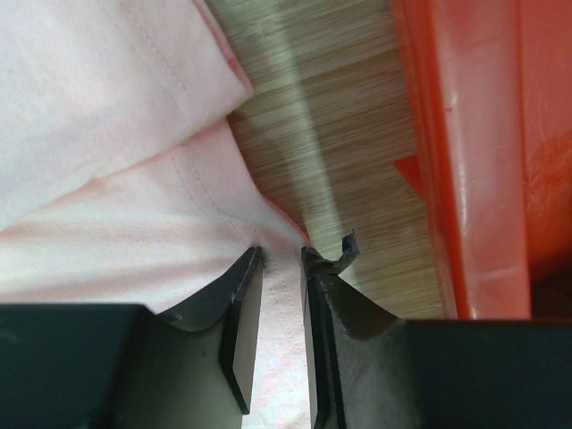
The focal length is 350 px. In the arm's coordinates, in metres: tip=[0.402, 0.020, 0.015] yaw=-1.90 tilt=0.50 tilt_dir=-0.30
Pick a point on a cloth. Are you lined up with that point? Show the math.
Cloth: pixel (131, 200)
Going straight down, the gripper lands at: (281, 252)
Offset right in the image: about -0.061 m
Offset up in the image: about 0.024 m
Image right, in the arm's axes = (cos(yaw), sin(yaw)) = (cos(-1.90), sin(-1.90)) = (-0.323, -0.946)
Image up, in the arm's axes = (-sin(yaw), cos(yaw)) = (0.946, -0.323)
Move = offset right * image right + offset up * image up = -0.061 * (-0.323, -0.946) + 0.024 * (0.946, -0.323) = (0.042, 0.050) m
New position = tip + move = (0.402, 0.020) + (0.042, 0.050) = (0.444, 0.070) m
Length of the move = sqrt(0.042^2 + 0.050^2) = 0.065 m
Lined up (within 0.02 m)? 0.065 >= 0.02, so no
